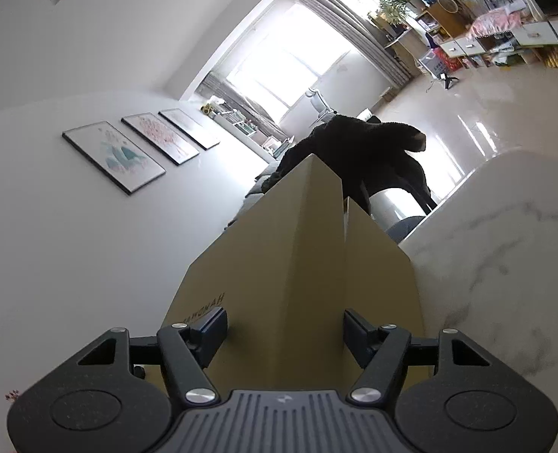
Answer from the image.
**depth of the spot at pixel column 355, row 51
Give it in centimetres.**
363 centimetres.

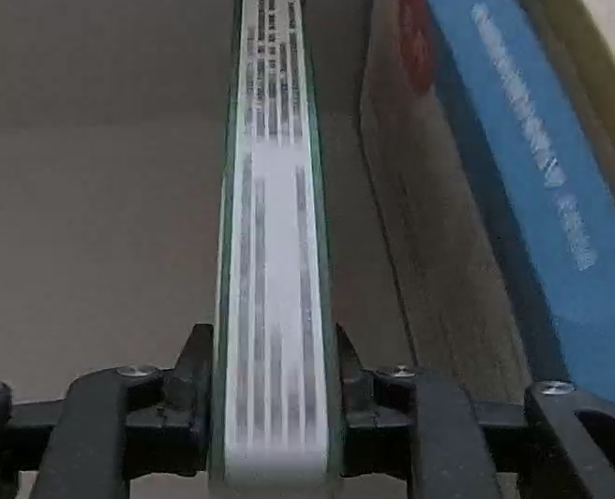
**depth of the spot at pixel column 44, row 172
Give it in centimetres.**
21 centimetres.

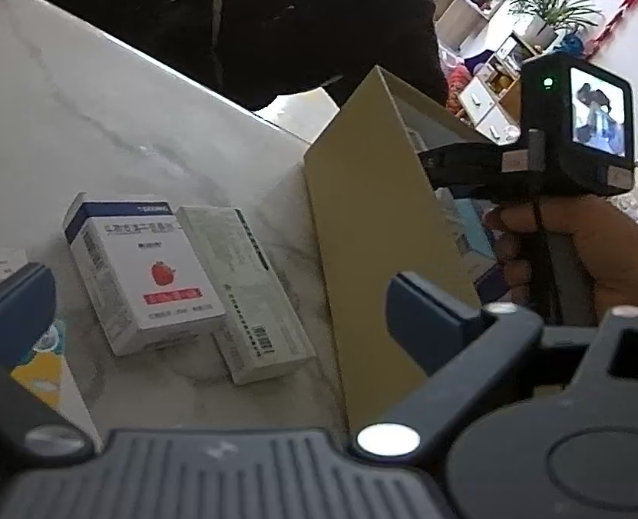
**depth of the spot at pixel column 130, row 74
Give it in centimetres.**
43 centimetres.

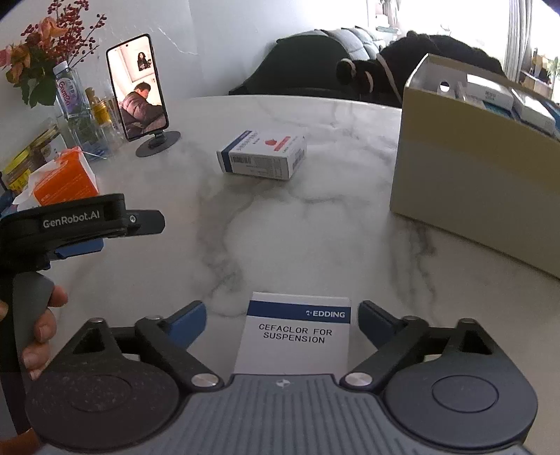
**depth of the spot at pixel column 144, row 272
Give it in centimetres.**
21 centimetres.

